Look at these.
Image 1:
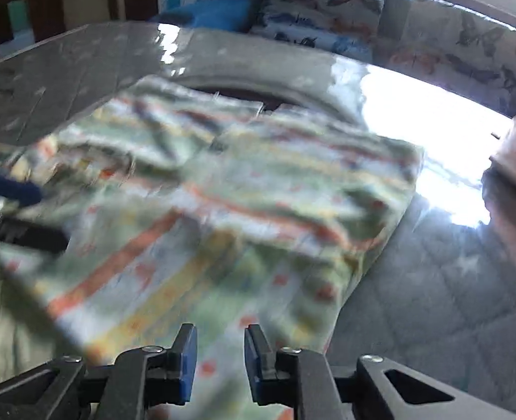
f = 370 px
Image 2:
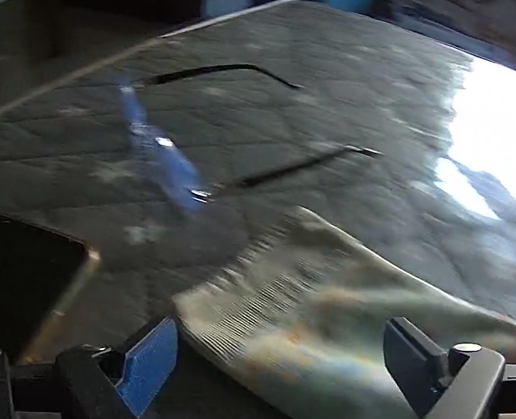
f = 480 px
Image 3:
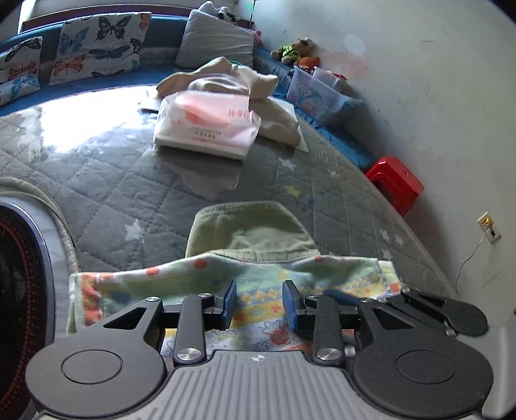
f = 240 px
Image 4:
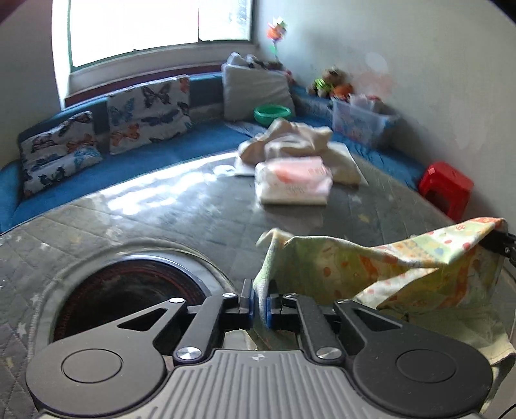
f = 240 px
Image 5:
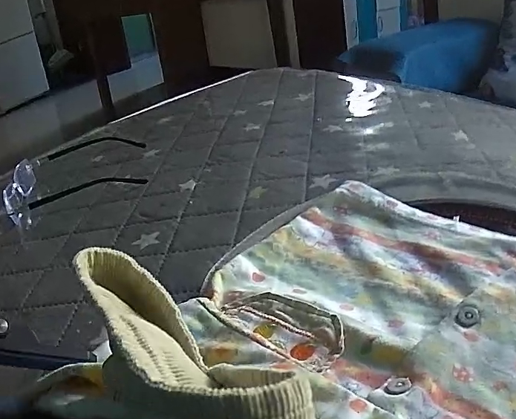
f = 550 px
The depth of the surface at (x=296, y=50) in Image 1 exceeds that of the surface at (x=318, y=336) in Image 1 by 45 cm.
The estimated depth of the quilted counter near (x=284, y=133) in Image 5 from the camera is 68 cm.
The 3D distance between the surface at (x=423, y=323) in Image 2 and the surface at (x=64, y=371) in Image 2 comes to 19 cm.
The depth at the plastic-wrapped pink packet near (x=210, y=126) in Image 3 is 27 cm.
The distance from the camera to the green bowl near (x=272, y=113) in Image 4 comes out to 181 cm.
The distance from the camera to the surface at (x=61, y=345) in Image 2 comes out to 19 cm.
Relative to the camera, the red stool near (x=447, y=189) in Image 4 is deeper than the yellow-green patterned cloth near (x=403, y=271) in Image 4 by 90 cm.
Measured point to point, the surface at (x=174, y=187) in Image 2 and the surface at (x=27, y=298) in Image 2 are 12 cm apart.
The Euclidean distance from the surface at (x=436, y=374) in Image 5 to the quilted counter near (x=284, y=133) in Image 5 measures 44 cm.
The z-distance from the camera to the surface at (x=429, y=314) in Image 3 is 14 cm.
